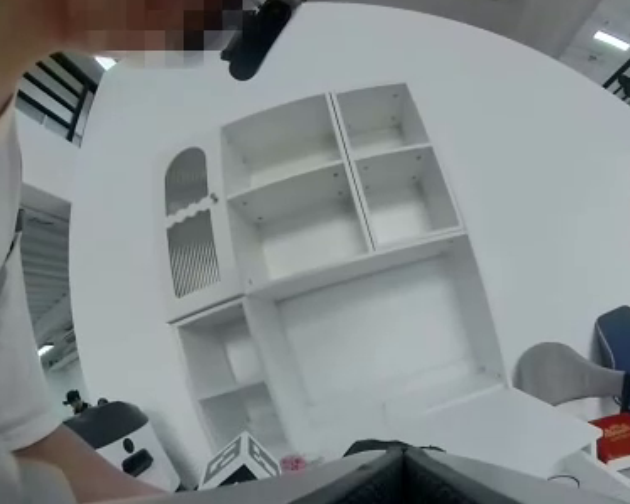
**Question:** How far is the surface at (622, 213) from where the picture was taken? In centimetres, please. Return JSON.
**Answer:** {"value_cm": 74.2}

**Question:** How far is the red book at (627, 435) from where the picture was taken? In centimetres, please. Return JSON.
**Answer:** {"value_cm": 22.9}

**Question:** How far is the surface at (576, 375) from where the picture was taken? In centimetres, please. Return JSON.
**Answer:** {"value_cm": 55.2}

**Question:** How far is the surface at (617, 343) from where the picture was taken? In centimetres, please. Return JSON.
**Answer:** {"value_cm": 53.0}

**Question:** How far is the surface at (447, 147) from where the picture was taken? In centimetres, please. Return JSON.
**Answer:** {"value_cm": 101.3}

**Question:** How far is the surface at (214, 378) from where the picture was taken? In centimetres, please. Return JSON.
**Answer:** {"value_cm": 87.7}

